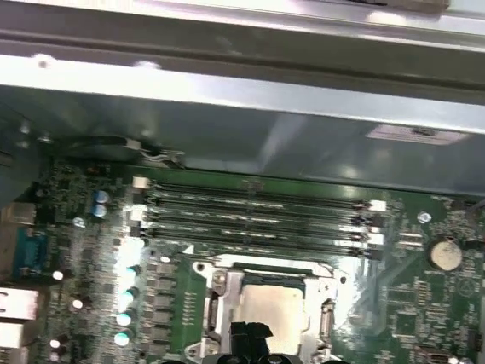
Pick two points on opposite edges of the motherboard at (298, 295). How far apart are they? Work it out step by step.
Real span ~ 30.3 cm
Endpoints: (5, 282), (480, 304)
Span in the image = sqrt((480 - 5)**2 + (304 - 282)**2) = 476 px
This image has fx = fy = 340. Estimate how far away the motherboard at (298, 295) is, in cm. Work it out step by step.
Distance = focal length * real span / span in the image = 340 * 30.3 / 476 = 21.6 cm
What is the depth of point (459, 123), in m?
0.08
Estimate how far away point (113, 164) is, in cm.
22.4
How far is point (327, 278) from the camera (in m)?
0.22
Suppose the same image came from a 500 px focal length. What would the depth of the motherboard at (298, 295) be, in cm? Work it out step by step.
Distance = focal length * real span / span in the image = 500 * 30.3 / 476 = 31.8 cm
